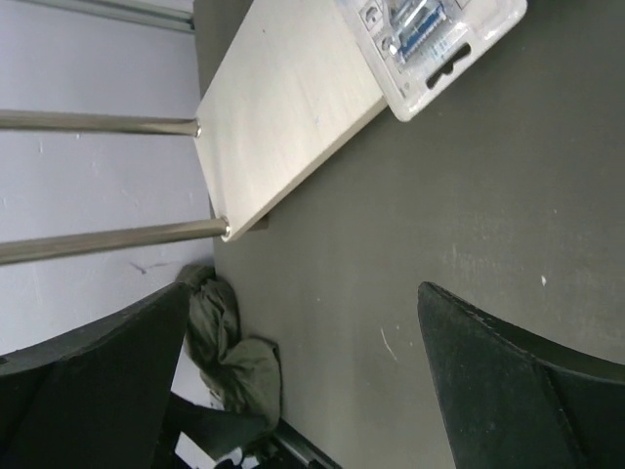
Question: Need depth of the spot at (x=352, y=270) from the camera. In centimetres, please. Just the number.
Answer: 44.1

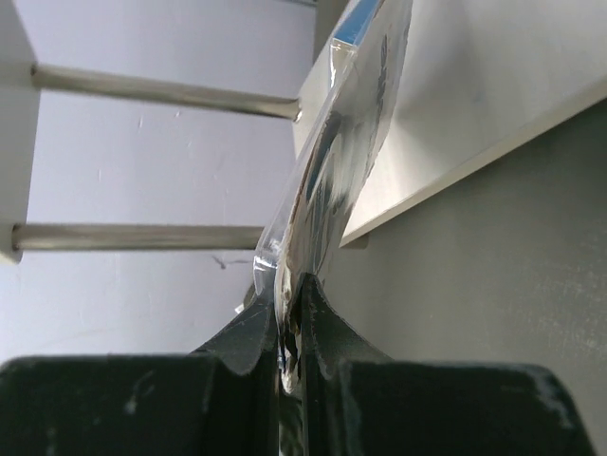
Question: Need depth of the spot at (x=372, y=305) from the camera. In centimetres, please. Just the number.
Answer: 40.9

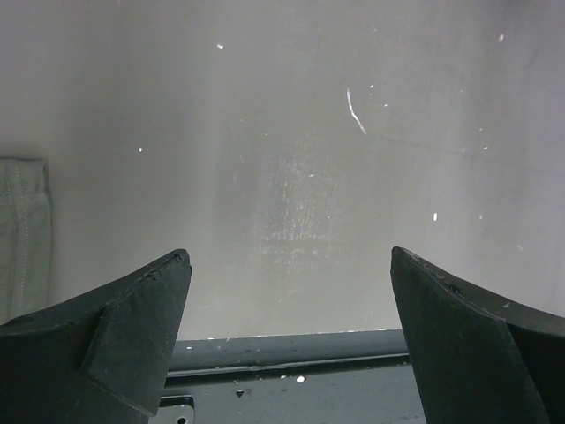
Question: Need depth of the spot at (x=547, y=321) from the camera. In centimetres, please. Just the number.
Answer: 7.3

